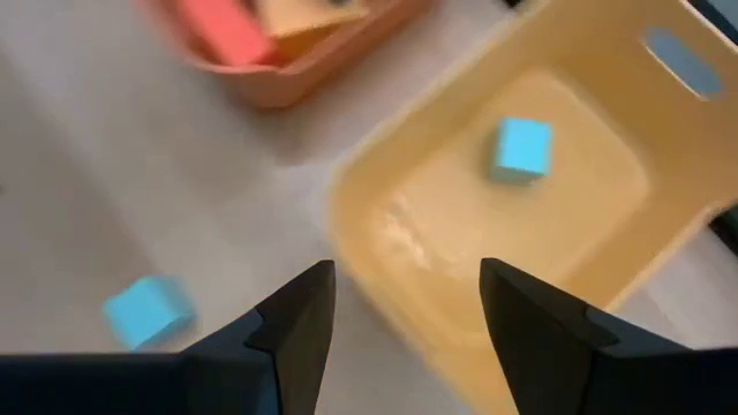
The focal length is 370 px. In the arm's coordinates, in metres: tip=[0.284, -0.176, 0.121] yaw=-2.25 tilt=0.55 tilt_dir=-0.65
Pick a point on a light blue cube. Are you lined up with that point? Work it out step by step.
Light blue cube: pixel (521, 163)
Where the gripper would land: (392, 276)
Offset right in the picture ≈ 0.074 m
Offset up in the picture ≈ 0.063 m
Picture right, in the arm's axes = (cos(yaw), sin(yaw)) = (cos(-2.25), sin(-2.25)) = (-0.628, -0.778)
Picture up, in the arm's axes = (-sin(yaw), cos(yaw)) = (0.778, -0.628)
Move = offset right × picture right + offset up × picture up = 0.074 × (-0.628, -0.778) + 0.063 × (0.778, -0.628) = (0.003, -0.097) m
New position = tip + move = (0.284, -0.176) + (0.003, -0.097) = (0.287, -0.273) m
Distance to move = √(0.003² + (-0.097)²) = 0.097 m
Lined up (within 0.02 m)? 0.097 ≥ 0.02, so no
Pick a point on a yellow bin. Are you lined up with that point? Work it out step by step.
Yellow bin: pixel (585, 228)
Where the gripper would land: (392, 276)
Offset right in the picture ≈ 0.123 m
Offset up in the picture ≈ 0.030 m
Picture right, in the arm's axes = (cos(yaw), sin(yaw)) = (cos(-2.25), sin(-2.25)) = (-0.628, -0.778)
Picture up, in the arm's axes = (-sin(yaw), cos(yaw)) = (0.778, -0.628)
Move = offset right × picture right + offset up × picture up = 0.123 × (-0.628, -0.778) + 0.030 × (0.778, -0.628) = (-0.054, -0.115) m
New position = tip + move = (0.284, -0.176) + (-0.054, -0.115) = (0.230, -0.291) m
Distance to move = √((-0.054)² + (-0.115)²) = 0.127 m
Lined up (within 0.02 m)? 0.127 ≥ 0.02, so no
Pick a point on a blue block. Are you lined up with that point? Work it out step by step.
Blue block: pixel (150, 311)
Where the gripper would land: (392, 276)
Offset right in the picture ≈ -0.133 m
Offset up in the picture ≈ -0.019 m
Picture right, in the arm's axes = (cos(yaw), sin(yaw)) = (cos(-2.25), sin(-2.25)) = (-0.628, -0.778)
Picture up, in the arm's axes = (-sin(yaw), cos(yaw)) = (0.778, -0.628)
Move = offset right × picture right + offset up × picture up = -0.133 × (-0.628, -0.778) + (-0.019) × (0.778, -0.628) = (0.069, 0.115) m
New position = tip + move = (0.284, -0.176) + (0.069, 0.115) = (0.353, -0.061) m
Distance to move = √(0.069² + 0.115²) = 0.134 m
Lined up (within 0.02 m)? 0.134 ≥ 0.02, so no
